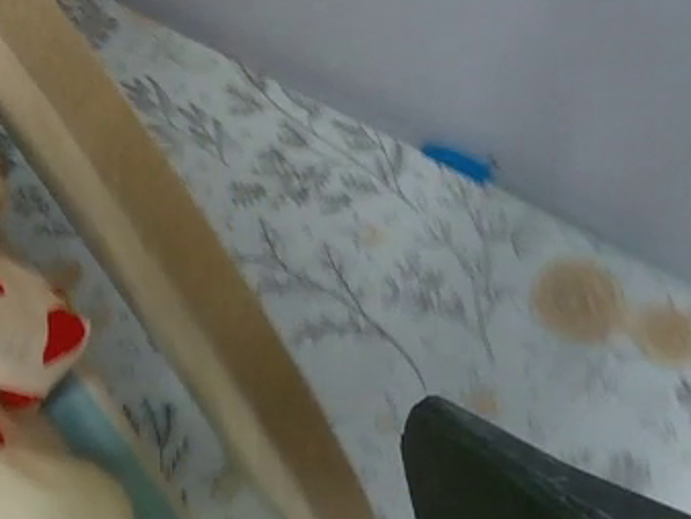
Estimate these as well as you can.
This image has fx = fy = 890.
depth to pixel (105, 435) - 276 mm
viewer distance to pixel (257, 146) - 441 mm
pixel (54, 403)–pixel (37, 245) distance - 138 mm
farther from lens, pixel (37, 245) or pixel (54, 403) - pixel (37, 245)
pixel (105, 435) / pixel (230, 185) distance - 183 mm
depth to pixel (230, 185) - 433 mm
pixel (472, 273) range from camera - 427 mm
